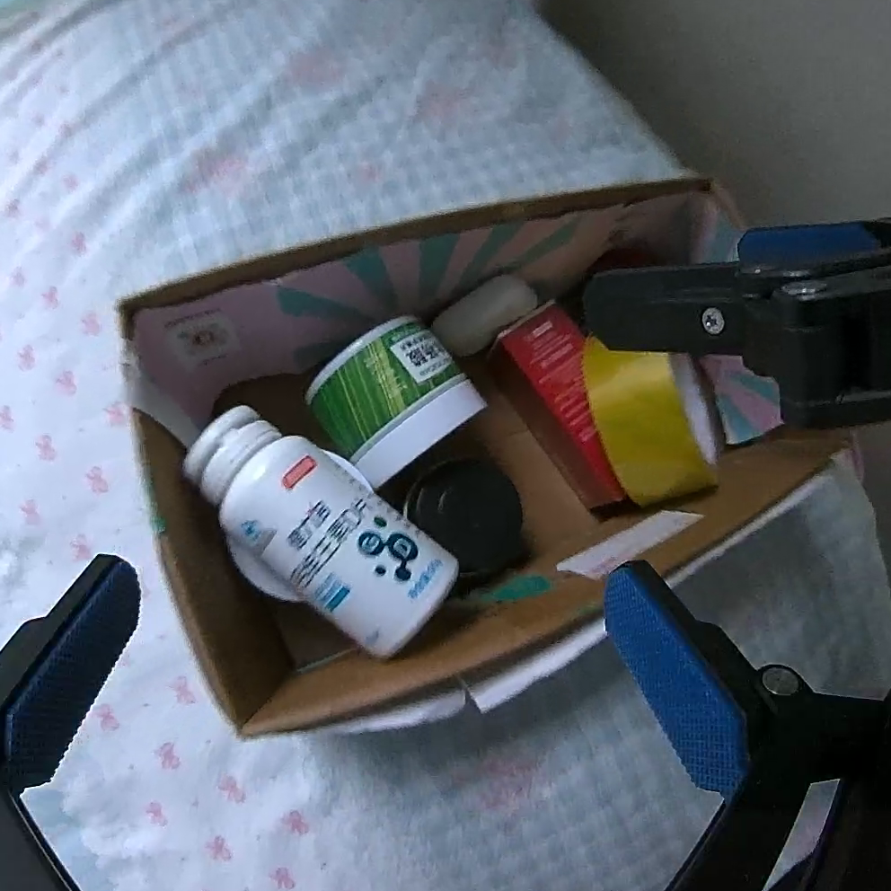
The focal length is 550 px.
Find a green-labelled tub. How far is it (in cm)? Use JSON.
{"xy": [392, 393], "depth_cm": 21.9}
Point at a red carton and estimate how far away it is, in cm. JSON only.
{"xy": [553, 393], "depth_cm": 25.0}
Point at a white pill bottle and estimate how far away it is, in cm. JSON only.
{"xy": [320, 530], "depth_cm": 18.9}
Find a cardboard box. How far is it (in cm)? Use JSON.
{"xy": [374, 691], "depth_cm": 15.9}
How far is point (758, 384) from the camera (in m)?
0.23
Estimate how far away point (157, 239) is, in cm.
30.9
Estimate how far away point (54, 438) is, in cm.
26.6
